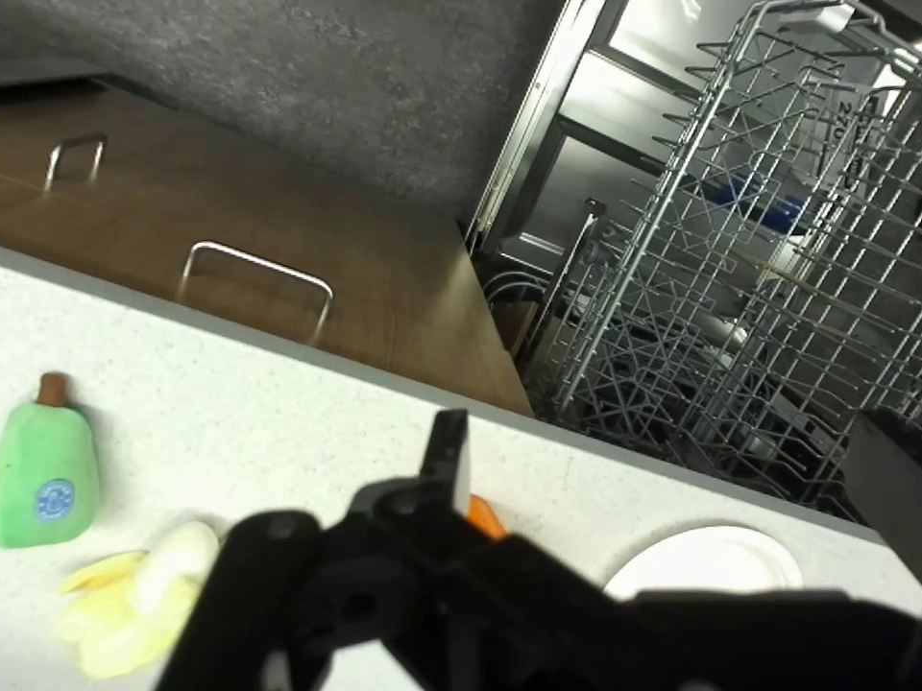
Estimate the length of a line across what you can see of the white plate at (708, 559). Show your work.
True span ≈ 13.8 cm
Edge pixels: (624, 564), (792, 556)
Apparent span = √((792 − 624)² + (564 − 556)²) = 168 px
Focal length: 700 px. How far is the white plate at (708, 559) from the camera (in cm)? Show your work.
Depth = focal length × true span / apparent span = 700 × 13.8 / 168 = 57.5 cm
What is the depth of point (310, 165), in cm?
110.9
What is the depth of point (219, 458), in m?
0.461
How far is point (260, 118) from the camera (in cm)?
122.1
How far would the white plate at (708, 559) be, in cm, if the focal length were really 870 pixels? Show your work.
Depth = focal length × true span / apparent span = 870 × 13.8 / 168 = 71.5 cm
